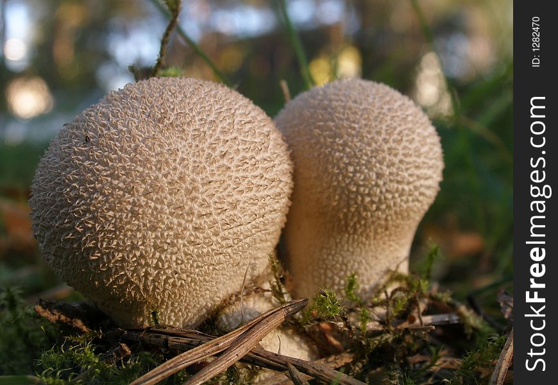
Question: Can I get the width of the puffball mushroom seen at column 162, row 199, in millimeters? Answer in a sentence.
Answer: To grasp the puffball mushroom seen at column 162, row 199, the gripper must open about 40 millimeters.

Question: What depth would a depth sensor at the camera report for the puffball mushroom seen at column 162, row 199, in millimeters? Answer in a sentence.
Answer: The camera is separated from the puffball mushroom seen at column 162, row 199 by 93 millimeters.

